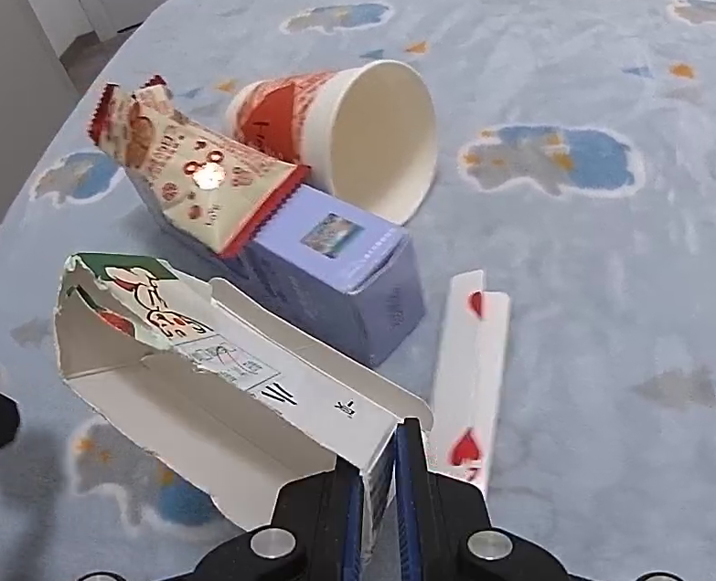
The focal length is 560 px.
how far between the slim heart-printed packet at pixel (x=469, y=376) and the cup at pixel (x=369, y=133)
I need it in centimetres. Round it. 10
Would you say the cup at pixel (x=369, y=133) is behind the slim heart-printed packet at pixel (x=469, y=376), depth-wise, from the camera's view? Yes
Need to know if the surface at (x=154, y=241) is further from the camera than the blanket at pixel (x=699, y=277). Yes
Which one is more in the foreground, the surface at (x=499, y=388) or the surface at (x=547, y=261)? surface at (x=499, y=388)
how far the surface at (x=616, y=375) from the blanket at pixel (x=699, y=277)
I need it in centimetres. Round it. 6
